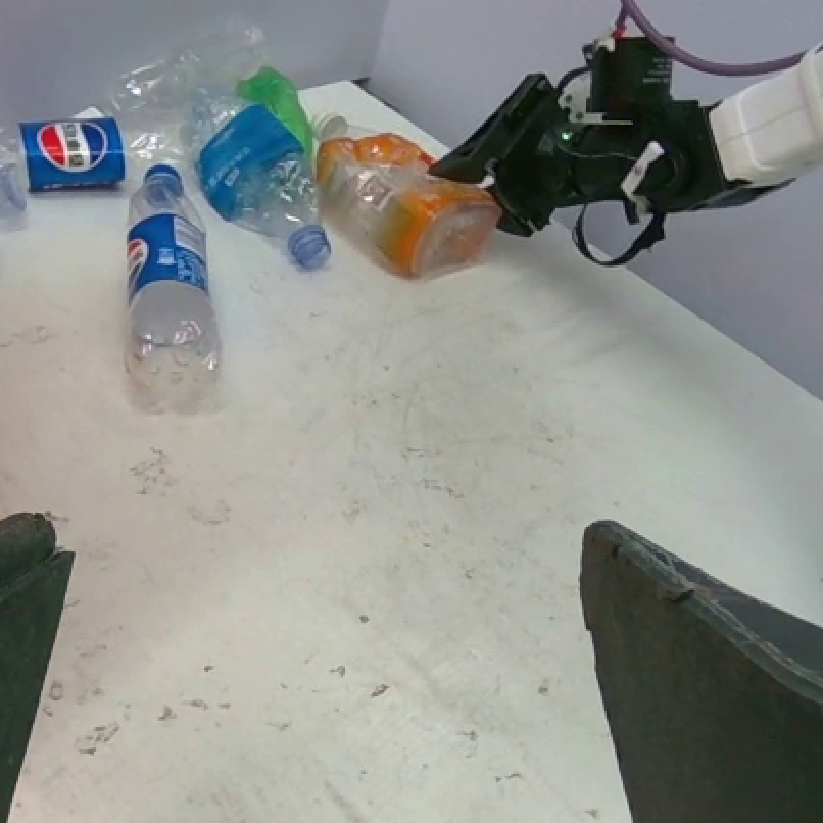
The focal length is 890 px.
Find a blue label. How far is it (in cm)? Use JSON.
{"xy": [72, 148], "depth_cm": 69.8}
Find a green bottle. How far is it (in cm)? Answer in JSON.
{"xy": [270, 90], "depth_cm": 82.2}
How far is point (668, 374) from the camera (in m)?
0.737
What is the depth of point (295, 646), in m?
0.486
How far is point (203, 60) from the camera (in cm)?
83.7
